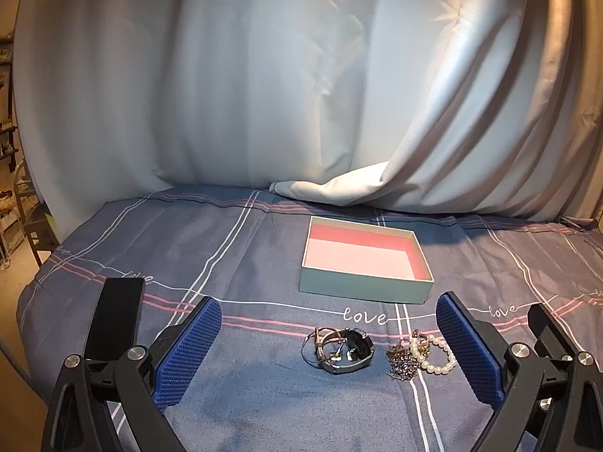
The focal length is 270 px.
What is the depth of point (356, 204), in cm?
67.1
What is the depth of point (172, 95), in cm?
46.2
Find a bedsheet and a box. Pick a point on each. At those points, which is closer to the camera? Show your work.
Bedsheet: at (262, 421), depth ≈ 19.9 cm
Box: at (349, 259), depth ≈ 48.1 cm
Depths: 19.9 < 48.1
Answer: bedsheet
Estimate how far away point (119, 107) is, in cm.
42.4
